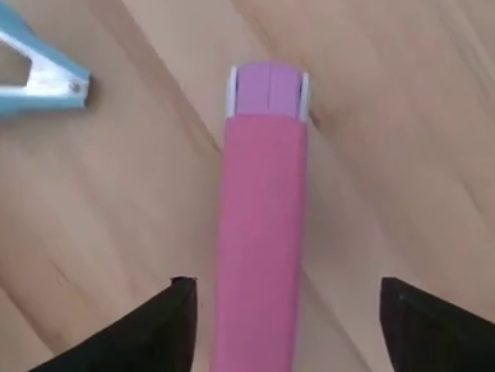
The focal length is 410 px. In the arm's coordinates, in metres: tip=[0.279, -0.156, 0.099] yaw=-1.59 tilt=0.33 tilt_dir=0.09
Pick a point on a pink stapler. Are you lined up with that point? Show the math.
Pink stapler: pixel (258, 251)
Going straight down, the gripper lands at: (287, 277)
Error right in the picture: about -0.010 m
Error up in the picture: about 0.010 m
Picture right, in the arm's axes = (cos(yaw), sin(yaw)) = (cos(-1.59), sin(-1.59)) = (-0.019, -1.000)
Picture up, in the arm's axes = (-sin(yaw), cos(yaw)) = (1.000, -0.019)
Move = error right * picture right + error up * picture up = -0.010 * (-0.019, -1.000) + 0.010 * (1.000, -0.019) = (0.010, 0.010) m
Target = tip + move = (0.279, -0.156) + (0.010, 0.010) = (0.289, -0.146) m
Distance to move = sqrt(0.010^2 + 0.010^2) = 0.014 m
Lined up (within 0.02 m)? 0.014 < 0.02, so yes
